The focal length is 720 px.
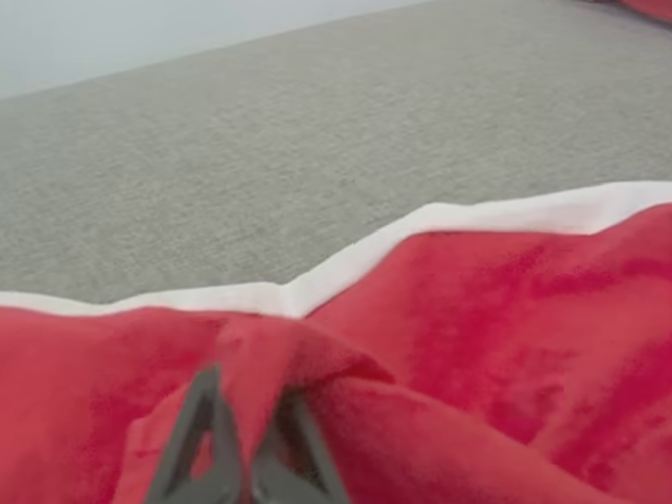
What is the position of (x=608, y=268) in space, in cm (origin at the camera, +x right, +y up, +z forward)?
(7.0, -0.5, 20.0)

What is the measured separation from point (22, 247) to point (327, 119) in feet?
0.444

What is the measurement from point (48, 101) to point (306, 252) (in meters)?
0.147

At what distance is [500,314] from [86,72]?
0.430 metres

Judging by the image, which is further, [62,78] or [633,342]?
[62,78]

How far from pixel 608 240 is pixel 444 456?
119 mm

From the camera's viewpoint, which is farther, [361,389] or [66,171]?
[66,171]

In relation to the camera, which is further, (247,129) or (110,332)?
(247,129)

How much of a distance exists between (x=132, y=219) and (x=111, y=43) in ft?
1.182

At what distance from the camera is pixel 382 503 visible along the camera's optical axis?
0.110m

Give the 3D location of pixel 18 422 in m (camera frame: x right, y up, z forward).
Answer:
(-0.061, -0.032, 0.126)

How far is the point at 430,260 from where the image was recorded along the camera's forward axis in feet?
0.619

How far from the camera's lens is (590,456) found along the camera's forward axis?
0.156 m

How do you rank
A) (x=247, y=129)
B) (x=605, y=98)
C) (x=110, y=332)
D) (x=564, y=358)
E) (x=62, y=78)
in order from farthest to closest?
(x=62, y=78) → (x=605, y=98) → (x=247, y=129) → (x=564, y=358) → (x=110, y=332)

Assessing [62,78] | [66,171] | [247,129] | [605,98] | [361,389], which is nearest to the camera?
[361,389]

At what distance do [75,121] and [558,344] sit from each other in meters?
0.192

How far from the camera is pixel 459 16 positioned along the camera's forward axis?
0.425 meters

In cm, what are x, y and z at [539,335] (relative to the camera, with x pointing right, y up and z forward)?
(4.9, -2.1, 18.3)

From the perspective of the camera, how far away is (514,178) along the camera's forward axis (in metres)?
0.261

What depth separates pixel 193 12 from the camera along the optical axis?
1.847 ft

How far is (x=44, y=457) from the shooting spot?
12.1 cm

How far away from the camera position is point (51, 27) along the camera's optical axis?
1.615ft

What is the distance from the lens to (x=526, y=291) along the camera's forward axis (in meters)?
0.195
